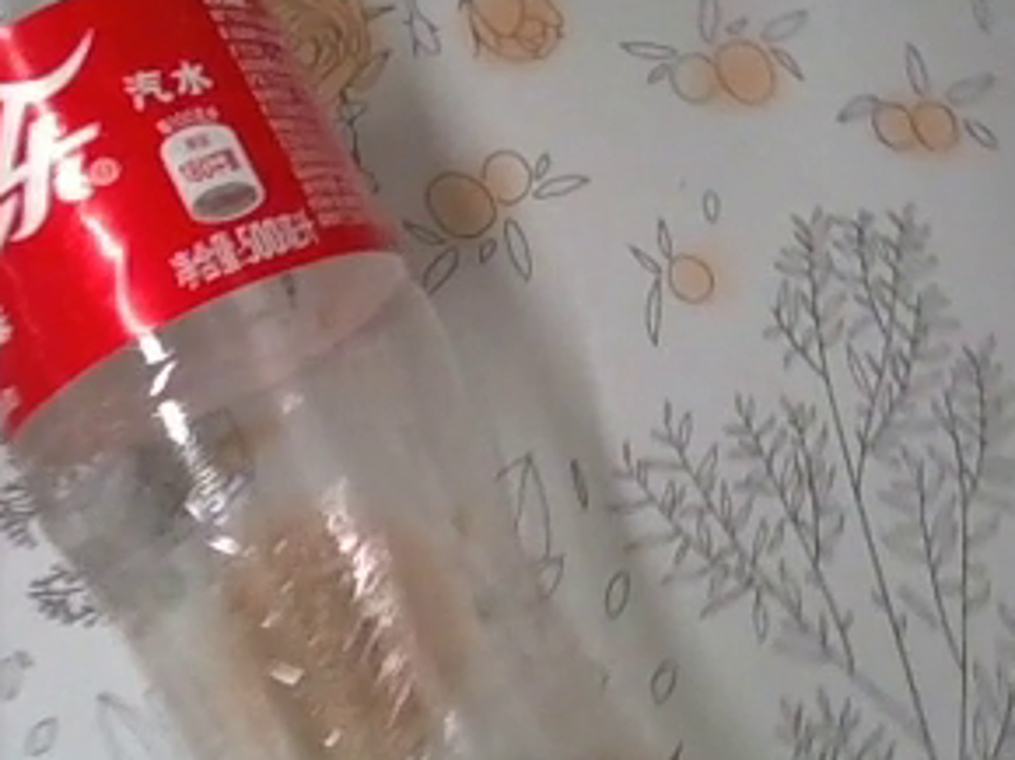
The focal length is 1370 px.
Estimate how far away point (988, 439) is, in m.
0.24
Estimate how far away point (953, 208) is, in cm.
25.0
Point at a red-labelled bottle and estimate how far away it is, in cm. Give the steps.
Pixel: (236, 411)
Opposite edges: (39, 508), (431, 312)
Size in pixels = √((431 - 39)² + (508 - 312)²) = 438 px
True size ≈ 6.0 cm
Depth = focal length × true size / size in pixels = 1370 × 6.0 / 438 = 18.8 cm
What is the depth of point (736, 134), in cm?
25.0
